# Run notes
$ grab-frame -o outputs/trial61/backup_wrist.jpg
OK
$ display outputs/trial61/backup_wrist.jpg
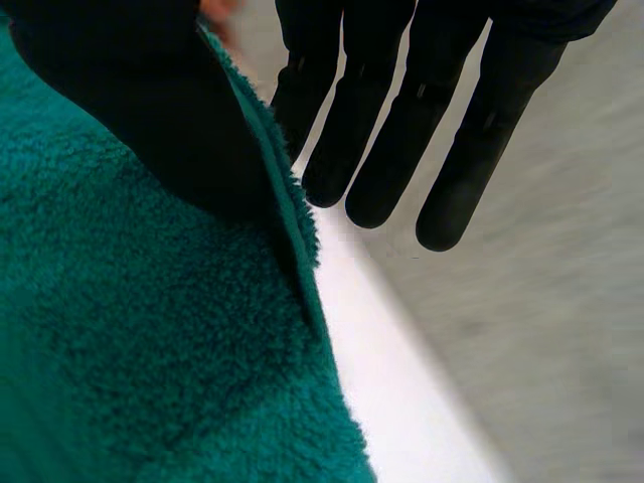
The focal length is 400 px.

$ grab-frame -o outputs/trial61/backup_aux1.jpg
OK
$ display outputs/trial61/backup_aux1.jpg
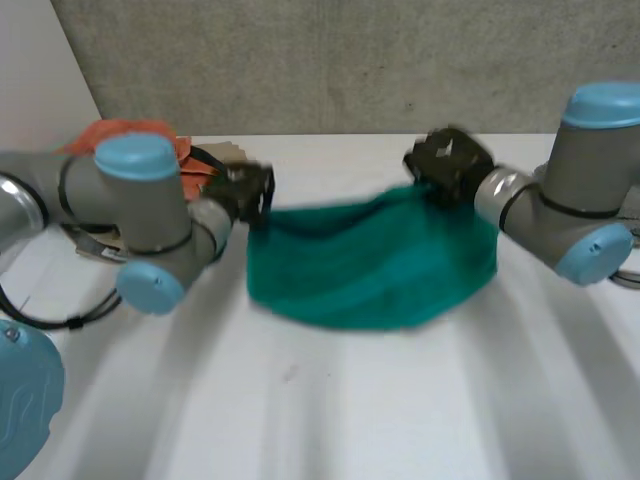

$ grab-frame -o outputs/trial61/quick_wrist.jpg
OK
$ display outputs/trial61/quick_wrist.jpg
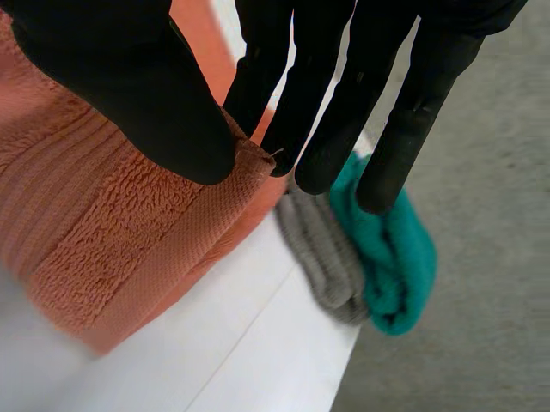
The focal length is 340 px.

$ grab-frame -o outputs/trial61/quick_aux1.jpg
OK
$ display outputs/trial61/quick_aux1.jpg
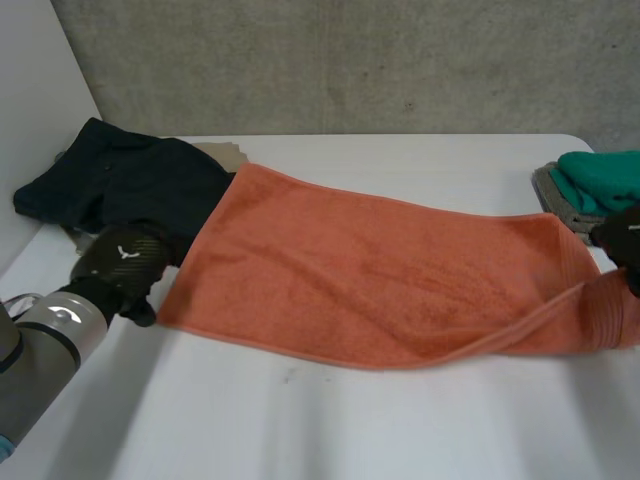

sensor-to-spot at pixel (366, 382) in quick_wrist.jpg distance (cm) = 100.2
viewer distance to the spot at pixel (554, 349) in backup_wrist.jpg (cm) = 45.4
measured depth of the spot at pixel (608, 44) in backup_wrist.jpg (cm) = 45.5
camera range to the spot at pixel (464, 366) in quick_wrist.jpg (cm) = 82.0
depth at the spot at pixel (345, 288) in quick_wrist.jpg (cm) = 34.2
